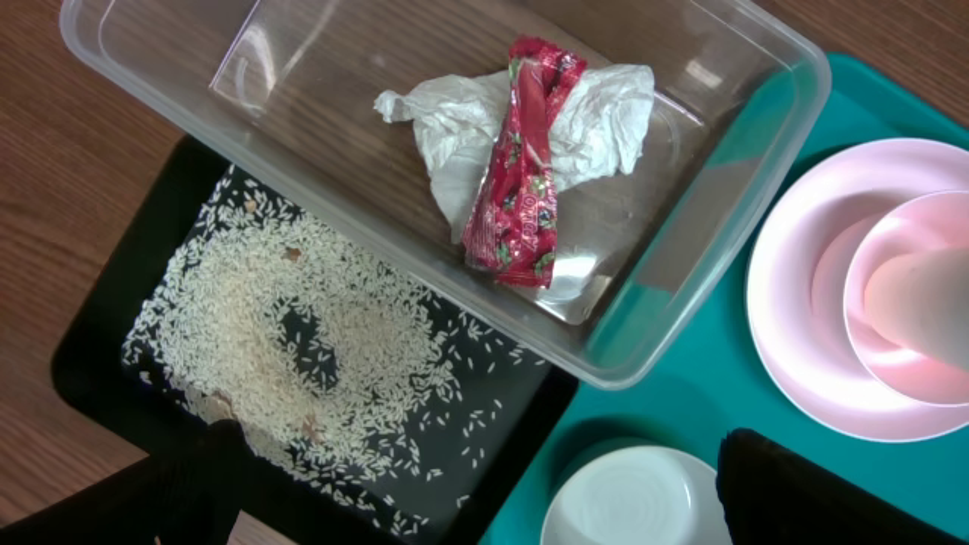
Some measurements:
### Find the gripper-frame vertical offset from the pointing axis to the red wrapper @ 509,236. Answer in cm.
Down by 2.8 cm

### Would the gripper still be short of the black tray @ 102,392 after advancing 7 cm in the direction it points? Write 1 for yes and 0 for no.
1

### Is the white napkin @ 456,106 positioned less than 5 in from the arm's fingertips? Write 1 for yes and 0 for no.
0

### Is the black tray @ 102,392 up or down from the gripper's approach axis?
Down

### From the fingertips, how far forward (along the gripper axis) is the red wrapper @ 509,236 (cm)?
18.0 cm

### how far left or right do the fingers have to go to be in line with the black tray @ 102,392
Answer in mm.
Left by 247 mm

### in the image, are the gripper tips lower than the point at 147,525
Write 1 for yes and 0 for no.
0

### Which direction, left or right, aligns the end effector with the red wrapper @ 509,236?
Right

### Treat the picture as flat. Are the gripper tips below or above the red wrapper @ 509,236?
Below

